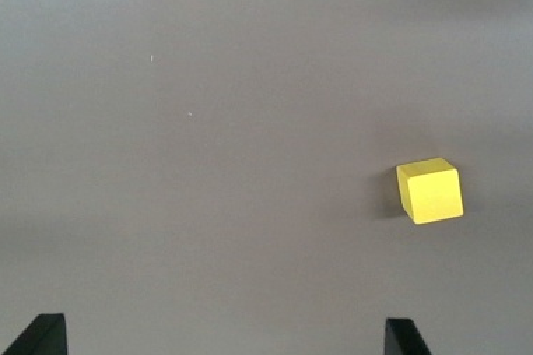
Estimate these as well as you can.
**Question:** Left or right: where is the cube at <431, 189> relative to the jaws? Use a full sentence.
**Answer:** In this image, the cube at <431, 189> sits on the gripper's right.

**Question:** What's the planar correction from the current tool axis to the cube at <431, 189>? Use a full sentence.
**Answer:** In the gripper's frame, pointing the fingers straight at the cube at <431, 189> calls for a shift of 17.5 centimeters to the right and 3.6 centimeters down.

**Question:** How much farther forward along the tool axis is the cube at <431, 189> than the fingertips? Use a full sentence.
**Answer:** Along where the gripper points, the separation between its tips and the cube at <431, 189> is 36.1 centimeters.

